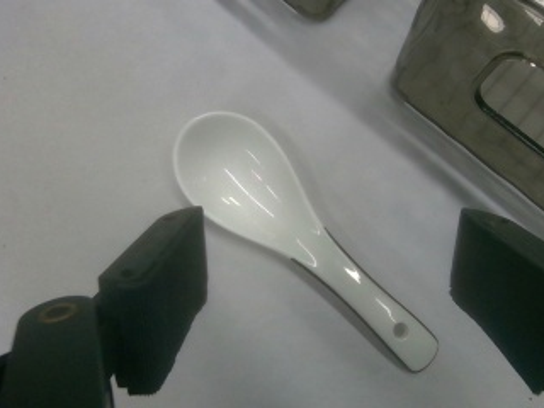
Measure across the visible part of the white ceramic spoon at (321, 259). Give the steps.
Actual size: about 13.6 cm
Opposite edges: (187, 125), (427, 365)
Size in the image = sqrt((427 - 187)^2 + (365 - 125)^2) = 339 px
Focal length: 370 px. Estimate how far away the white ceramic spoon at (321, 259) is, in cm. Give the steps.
Depth = focal length * actual size / size in the image = 370 * 13.6 / 339 = 14.8 cm
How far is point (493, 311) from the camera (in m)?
0.082
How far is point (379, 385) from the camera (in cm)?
14.9
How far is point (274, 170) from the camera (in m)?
0.153
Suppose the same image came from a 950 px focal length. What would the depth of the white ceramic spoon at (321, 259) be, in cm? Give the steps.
Depth = focal length * actual size / size in the image = 950 * 13.6 / 339 = 38.1 cm
